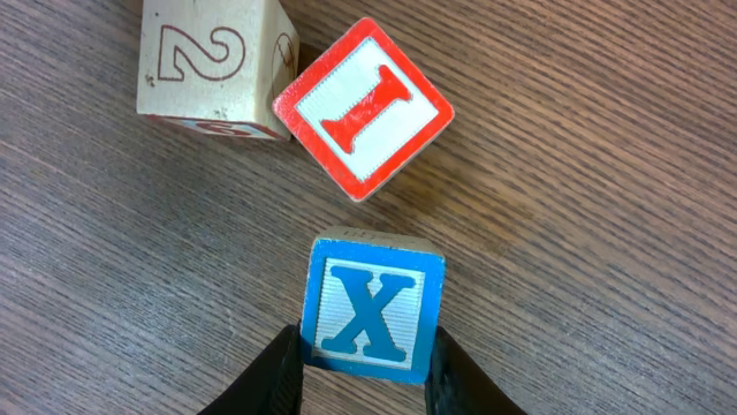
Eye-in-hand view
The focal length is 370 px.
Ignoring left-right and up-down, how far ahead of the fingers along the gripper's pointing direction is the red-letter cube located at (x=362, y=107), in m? 0.011 m
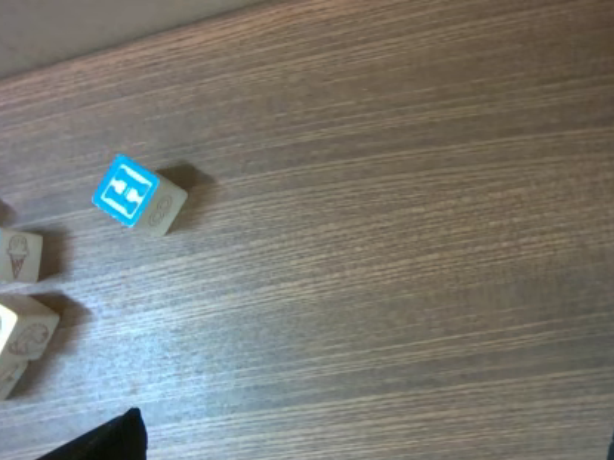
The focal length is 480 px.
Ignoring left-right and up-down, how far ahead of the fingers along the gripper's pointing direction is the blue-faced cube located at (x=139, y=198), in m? 0.169 m
